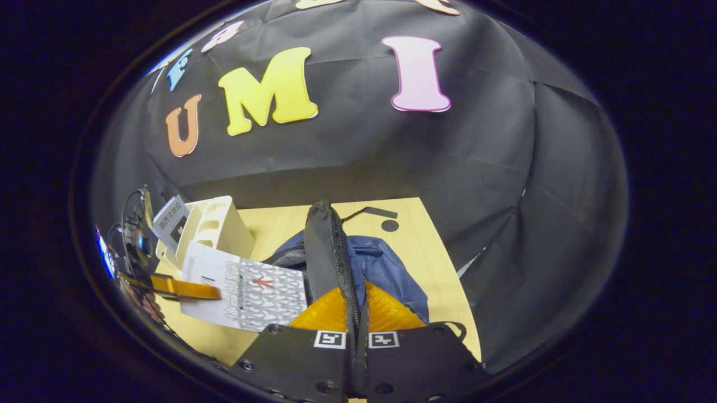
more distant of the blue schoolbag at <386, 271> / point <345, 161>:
point <345, 161>
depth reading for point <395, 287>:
36.5 cm
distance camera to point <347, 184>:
64.8 cm
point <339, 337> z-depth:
6.6 cm
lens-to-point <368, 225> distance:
60.7 cm
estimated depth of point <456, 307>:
34.4 cm
